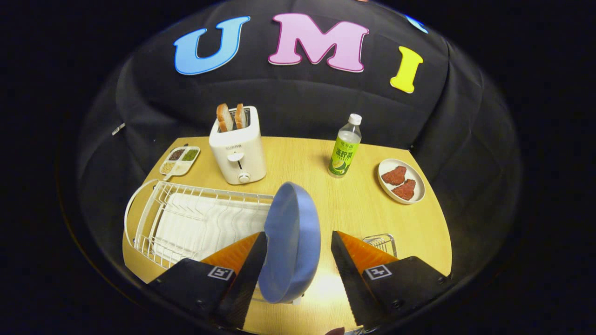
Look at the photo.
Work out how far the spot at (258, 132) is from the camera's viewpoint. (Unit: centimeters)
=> 31.1 centimeters.
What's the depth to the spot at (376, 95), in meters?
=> 0.482 meters.
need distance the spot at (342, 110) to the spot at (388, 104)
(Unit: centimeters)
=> 22.3 centimeters.
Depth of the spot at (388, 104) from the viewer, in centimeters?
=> 51.8 centimeters.
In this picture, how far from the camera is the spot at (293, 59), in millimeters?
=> 352 millimeters.
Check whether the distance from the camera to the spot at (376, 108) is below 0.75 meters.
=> Yes.
